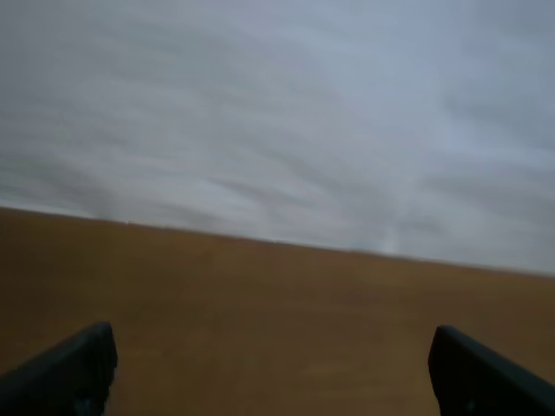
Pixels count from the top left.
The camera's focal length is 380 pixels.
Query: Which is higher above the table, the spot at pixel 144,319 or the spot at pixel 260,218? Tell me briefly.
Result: It's the spot at pixel 260,218.
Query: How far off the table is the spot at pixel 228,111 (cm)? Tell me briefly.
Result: It's 23.4 centimetres up.
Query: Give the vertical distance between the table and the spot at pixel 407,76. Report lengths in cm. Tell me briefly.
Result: Its height is 32.7 centimetres.
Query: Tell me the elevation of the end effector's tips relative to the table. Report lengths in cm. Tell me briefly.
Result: The drop is 33.0 centimetres.
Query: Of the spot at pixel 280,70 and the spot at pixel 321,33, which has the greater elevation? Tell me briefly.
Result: It's the spot at pixel 321,33.
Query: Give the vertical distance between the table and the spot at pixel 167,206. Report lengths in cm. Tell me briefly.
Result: Its height is 4.4 centimetres.
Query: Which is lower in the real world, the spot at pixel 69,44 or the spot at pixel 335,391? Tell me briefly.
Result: The spot at pixel 335,391 is lower.
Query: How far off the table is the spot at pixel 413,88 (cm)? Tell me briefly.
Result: Its height is 31.2 centimetres.
